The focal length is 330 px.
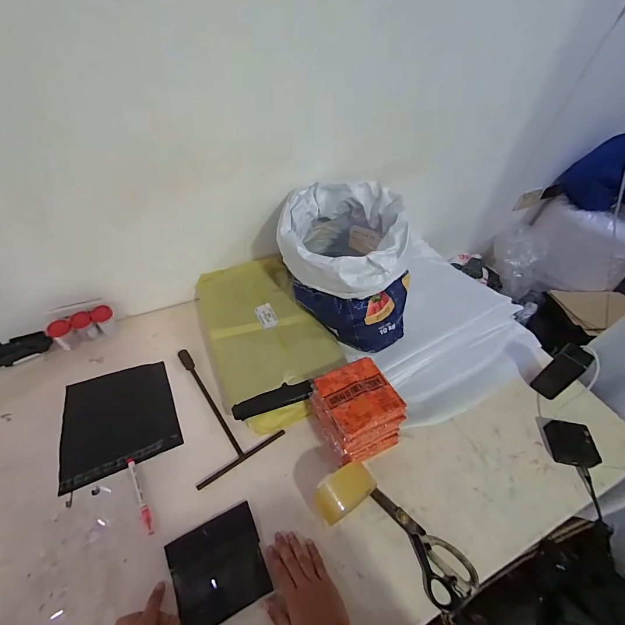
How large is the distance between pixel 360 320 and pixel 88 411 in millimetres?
600

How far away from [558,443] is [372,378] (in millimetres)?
401

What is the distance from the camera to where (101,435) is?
0.65 metres

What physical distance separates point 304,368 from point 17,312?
66.3 cm

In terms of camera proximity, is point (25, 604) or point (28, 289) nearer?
point (25, 604)

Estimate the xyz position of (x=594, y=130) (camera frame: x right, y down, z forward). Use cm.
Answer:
(90.6, -58.4, 106.7)

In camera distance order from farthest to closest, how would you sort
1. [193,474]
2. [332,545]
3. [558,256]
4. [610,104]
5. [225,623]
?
1. [558,256]
2. [610,104]
3. [193,474]
4. [332,545]
5. [225,623]

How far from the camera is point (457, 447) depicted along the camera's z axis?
669 mm

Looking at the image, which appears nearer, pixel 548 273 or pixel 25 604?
pixel 25 604

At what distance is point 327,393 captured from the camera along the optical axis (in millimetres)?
614

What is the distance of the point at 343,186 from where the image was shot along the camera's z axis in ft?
2.57

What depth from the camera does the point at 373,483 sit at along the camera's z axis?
1.850 feet

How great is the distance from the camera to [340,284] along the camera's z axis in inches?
25.90

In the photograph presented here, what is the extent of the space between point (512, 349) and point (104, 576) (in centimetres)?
93.6

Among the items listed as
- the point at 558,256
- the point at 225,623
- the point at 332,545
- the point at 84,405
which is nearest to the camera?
the point at 225,623

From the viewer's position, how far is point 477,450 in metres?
0.67

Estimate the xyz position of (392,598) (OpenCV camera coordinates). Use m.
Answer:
(0.121, 0.435, 0.504)

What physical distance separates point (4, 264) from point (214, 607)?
74.0 cm

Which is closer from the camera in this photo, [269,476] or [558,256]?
[269,476]

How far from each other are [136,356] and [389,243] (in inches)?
24.91

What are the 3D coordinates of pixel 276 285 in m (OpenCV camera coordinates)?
(-0.095, -0.071, 0.874)

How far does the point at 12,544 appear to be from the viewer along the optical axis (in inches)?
20.55

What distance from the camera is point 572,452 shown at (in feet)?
2.14
